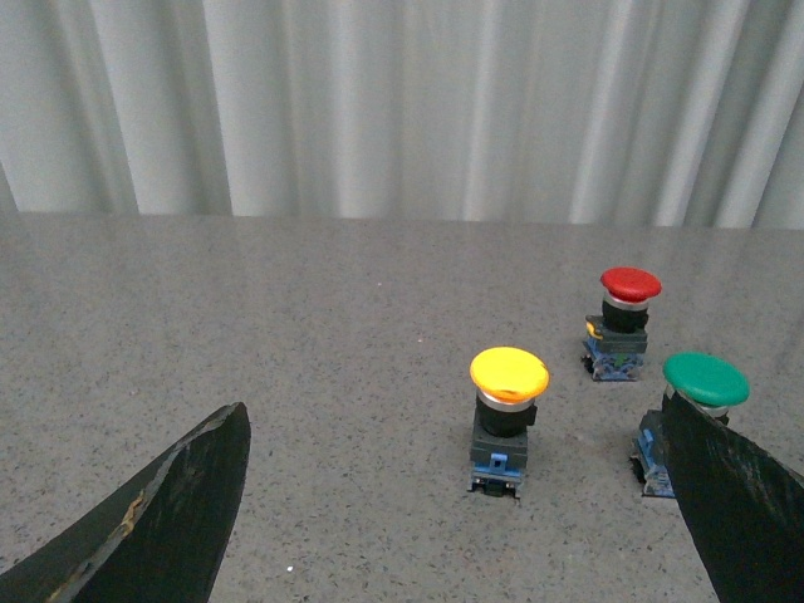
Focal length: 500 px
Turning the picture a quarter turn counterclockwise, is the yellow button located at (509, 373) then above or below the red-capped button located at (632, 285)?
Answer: below
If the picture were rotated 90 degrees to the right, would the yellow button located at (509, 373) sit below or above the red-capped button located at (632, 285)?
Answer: above
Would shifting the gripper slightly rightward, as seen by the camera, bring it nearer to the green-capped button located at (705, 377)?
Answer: yes
